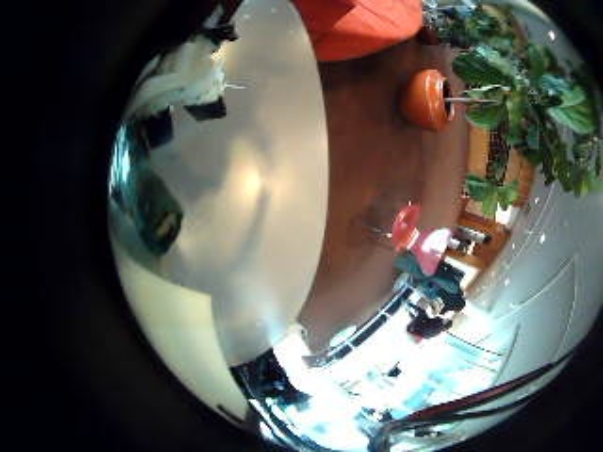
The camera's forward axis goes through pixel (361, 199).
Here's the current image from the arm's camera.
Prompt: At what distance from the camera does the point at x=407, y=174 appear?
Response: roughly 1771 millimeters

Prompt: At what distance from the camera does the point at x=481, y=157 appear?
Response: roughly 4057 millimeters

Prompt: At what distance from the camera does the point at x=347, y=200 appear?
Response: roughly 1221 millimeters

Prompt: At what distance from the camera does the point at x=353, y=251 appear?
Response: roughly 1460 millimeters

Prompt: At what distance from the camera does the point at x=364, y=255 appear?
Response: roughly 1620 millimeters

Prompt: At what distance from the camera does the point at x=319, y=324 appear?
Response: roughly 1434 millimeters

